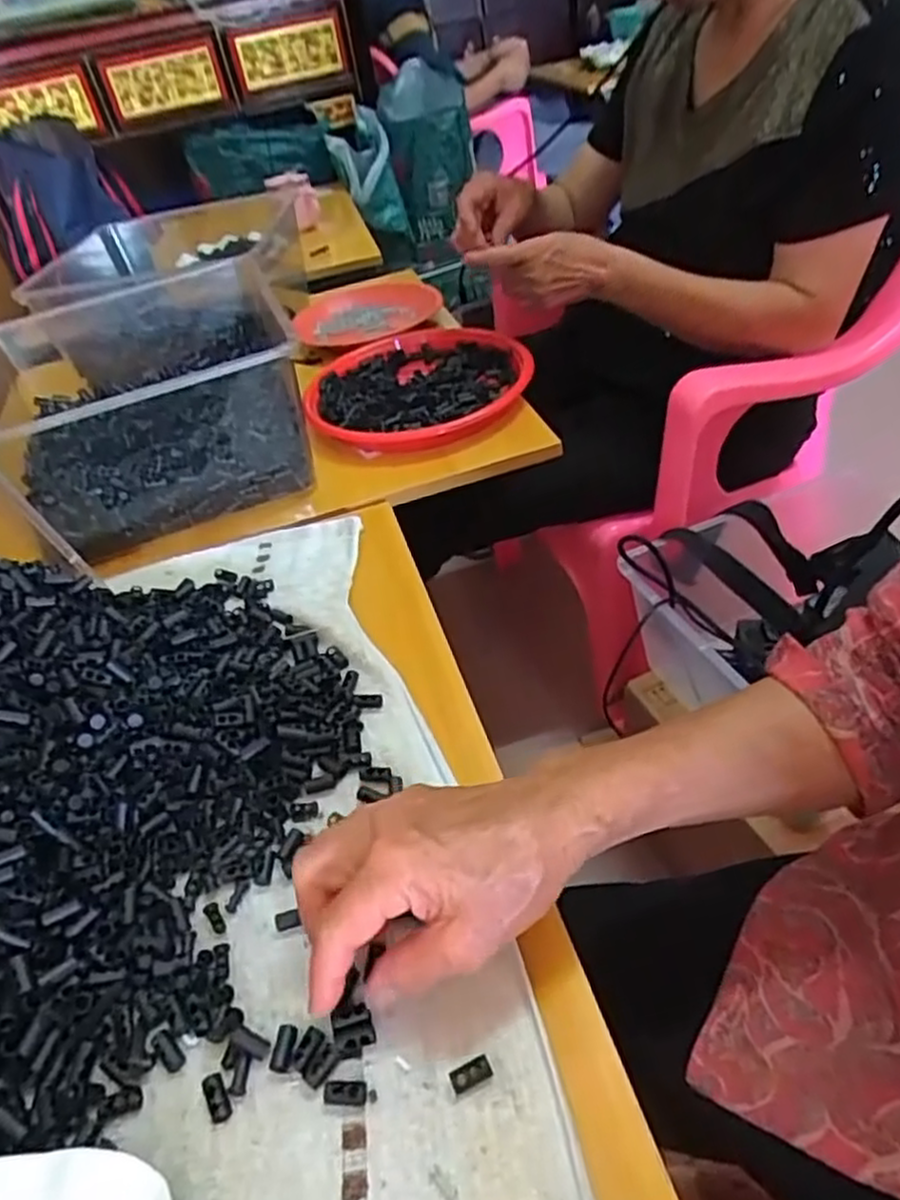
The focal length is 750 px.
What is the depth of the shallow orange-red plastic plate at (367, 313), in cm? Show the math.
Edges: (294, 331), (441, 294)
Actual size ≈ 21.2 cm
Size in the image = √((441 − 294)² + (331 − 294)²) = 152 px
Depth = focal length × actual size / size in the image = 750 × 21.2 / 152 = 104.6 cm
